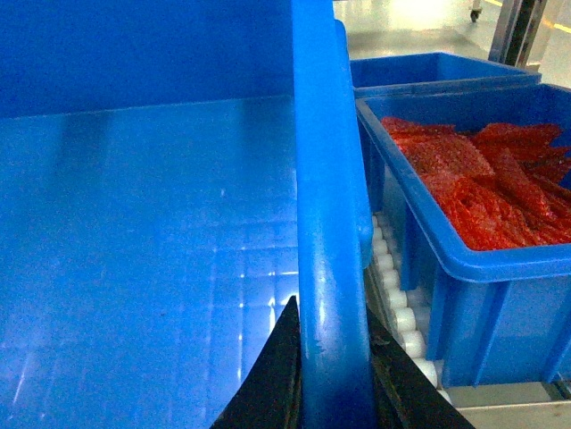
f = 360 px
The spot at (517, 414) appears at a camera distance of 30.7 centimetres.
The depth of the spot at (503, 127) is 58.6 centimetres.
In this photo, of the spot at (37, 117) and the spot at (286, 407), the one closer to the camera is the spot at (286, 407).
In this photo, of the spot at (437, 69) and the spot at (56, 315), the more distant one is the spot at (437, 69).
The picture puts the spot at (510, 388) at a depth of 33.7 centimetres.
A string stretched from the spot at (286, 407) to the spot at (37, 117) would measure 37.5 centimetres.
